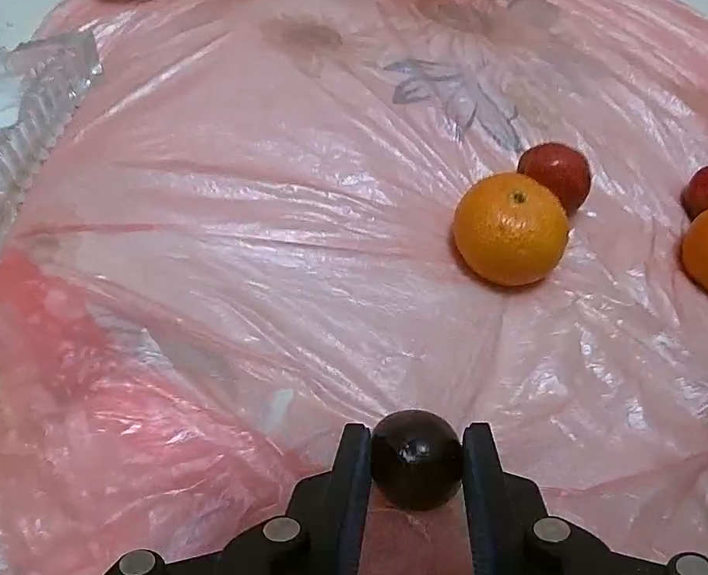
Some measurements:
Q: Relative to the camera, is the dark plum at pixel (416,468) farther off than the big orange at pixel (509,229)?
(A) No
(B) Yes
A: A
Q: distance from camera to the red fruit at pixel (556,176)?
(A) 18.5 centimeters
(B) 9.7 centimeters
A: A
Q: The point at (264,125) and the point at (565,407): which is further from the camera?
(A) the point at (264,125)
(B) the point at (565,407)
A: A
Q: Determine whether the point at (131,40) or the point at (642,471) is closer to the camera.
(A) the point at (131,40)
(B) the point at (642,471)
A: B
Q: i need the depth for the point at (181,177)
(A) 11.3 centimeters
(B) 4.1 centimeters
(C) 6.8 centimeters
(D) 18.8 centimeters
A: D
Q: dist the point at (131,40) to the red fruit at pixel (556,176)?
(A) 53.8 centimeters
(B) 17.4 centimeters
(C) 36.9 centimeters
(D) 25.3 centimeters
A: D
